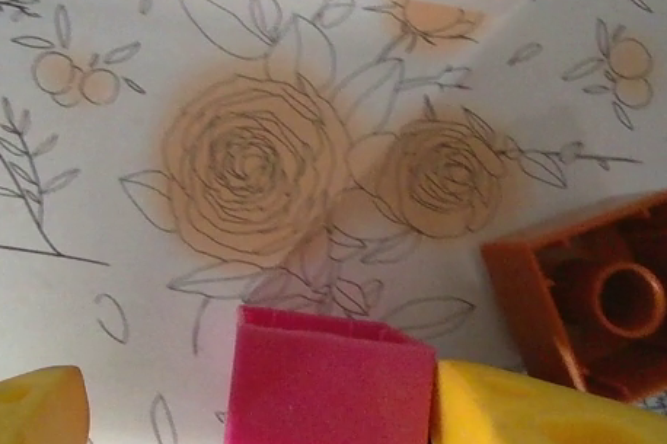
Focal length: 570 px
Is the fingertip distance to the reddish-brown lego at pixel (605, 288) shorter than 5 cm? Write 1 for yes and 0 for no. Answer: 0
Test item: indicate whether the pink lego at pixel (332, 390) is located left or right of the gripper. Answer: right
